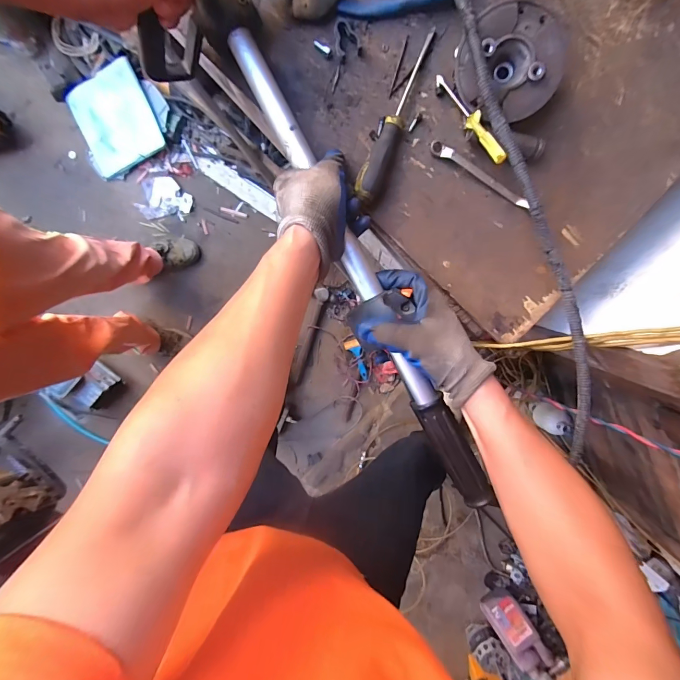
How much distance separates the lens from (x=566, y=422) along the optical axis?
0.98 meters

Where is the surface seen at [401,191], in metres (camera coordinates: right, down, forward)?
(0.070, -0.169, 0.401)

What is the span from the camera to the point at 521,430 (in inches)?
12.80

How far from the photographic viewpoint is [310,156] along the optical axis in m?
0.37

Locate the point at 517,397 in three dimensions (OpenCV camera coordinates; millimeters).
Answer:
(574, 185, 1140)

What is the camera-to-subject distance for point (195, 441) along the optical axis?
217 millimetres

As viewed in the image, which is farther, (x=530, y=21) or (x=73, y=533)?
(x=530, y=21)

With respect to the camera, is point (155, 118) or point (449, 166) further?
point (155, 118)

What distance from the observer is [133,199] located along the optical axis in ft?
3.98

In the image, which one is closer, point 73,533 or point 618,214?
point 73,533

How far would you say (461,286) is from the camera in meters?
0.41

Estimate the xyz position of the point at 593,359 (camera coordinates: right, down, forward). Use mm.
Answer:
(316, 24, 440)

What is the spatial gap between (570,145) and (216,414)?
1.492ft

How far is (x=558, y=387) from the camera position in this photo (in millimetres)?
1165

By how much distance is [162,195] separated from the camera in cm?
118.6

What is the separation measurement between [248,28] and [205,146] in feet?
3.08

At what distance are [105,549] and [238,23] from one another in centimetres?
44.4

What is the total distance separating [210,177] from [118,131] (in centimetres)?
31.4

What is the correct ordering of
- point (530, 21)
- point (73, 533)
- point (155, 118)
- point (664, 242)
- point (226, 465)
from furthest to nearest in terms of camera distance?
point (155, 118), point (664, 242), point (530, 21), point (226, 465), point (73, 533)

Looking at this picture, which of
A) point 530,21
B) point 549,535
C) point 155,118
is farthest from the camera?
point 155,118

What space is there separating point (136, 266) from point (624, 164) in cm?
113.0

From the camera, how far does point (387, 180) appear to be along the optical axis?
39.4cm

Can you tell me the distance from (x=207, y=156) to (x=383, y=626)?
1311 mm
